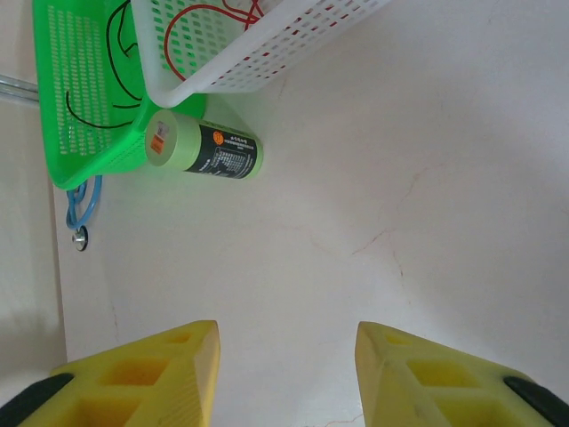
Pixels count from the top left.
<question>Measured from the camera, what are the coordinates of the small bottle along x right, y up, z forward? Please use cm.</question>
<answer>-8.2, 5.8, 28.5</answer>
